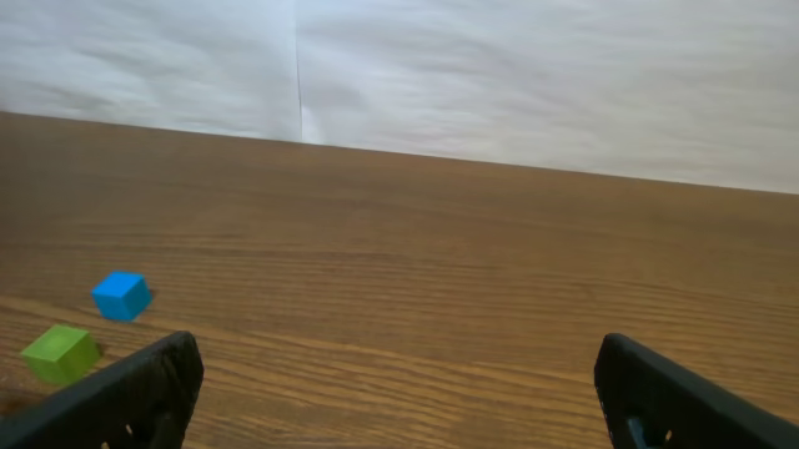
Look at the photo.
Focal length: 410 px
Set the gripper width for the separate blue cube at (x=122, y=297): how wide is it, in m?

about 0.040 m

The separate blue cube at (x=122, y=297) to the green cube at (x=63, y=354), how far, in m?

about 0.060 m

